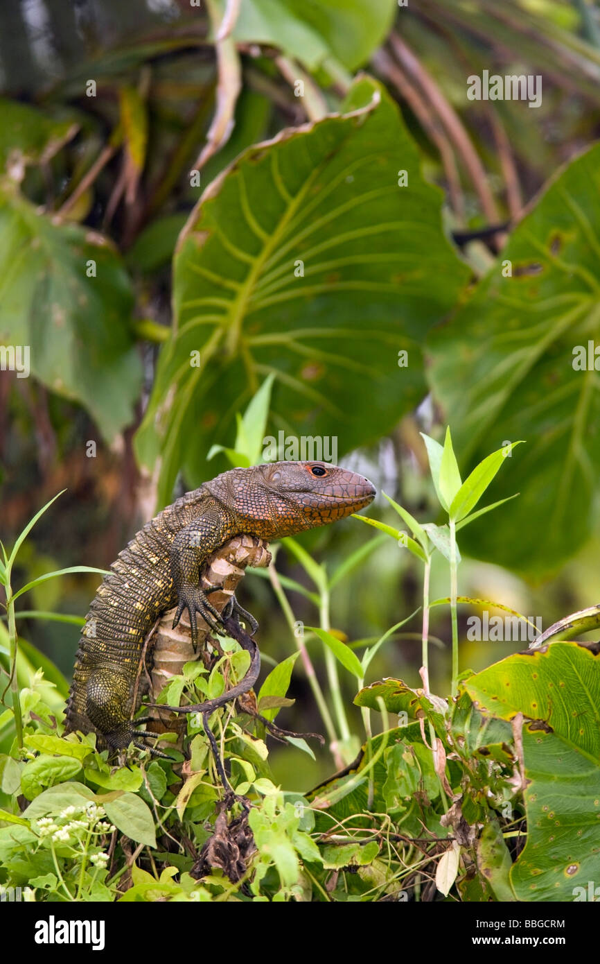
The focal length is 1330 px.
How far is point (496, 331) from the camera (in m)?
1.06
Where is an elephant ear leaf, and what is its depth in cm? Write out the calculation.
Location: (303, 288)
Opposite edges: (162, 502), (402, 121)
Size in pixels = √((402 - 162)² + (502 - 121)²) = 450 px
Actual size ≈ 35.0 cm
Distance from the camera = focal length × actual size / size in pixels = 1330 × 35.0 / 450 = 103.4 cm
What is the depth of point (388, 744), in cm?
58.2
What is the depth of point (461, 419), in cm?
107.9
